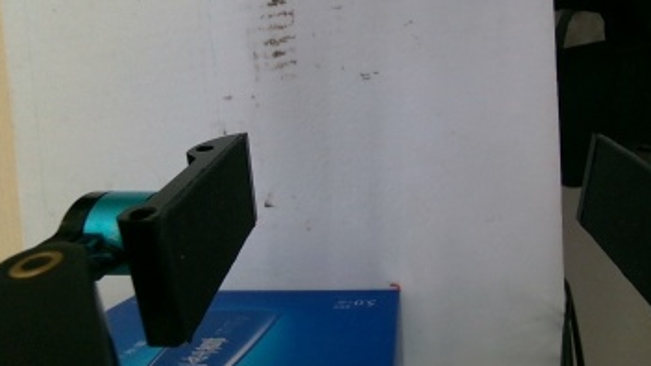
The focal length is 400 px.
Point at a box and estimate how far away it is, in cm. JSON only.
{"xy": [294, 328], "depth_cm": 29.4}
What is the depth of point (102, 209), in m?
0.077
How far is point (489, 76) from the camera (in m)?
0.344
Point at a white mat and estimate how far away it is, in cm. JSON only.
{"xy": [378, 109], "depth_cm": 35.1}
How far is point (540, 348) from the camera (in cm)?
34.8
